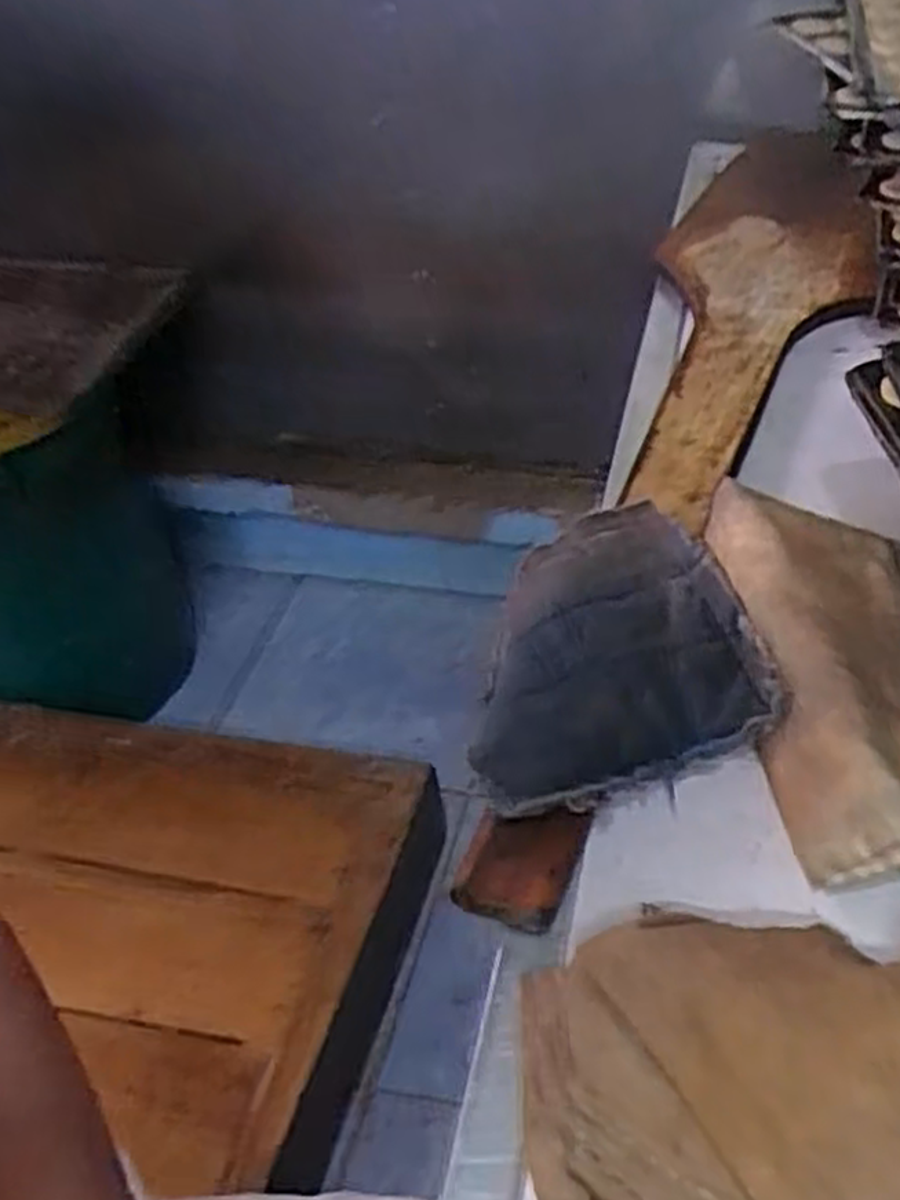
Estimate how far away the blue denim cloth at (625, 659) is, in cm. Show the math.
Edges: (469, 759), (755, 634)
Real size ≈ 16.7 cm
Apparent size = sqrt((755 - 469)^2 + (759 - 634)^2) = 312 px
Focal length ≈ 1030 px
Depth = focal length * real size / apparent size = 1030 * 16.7 / 312 = 55.1 cm
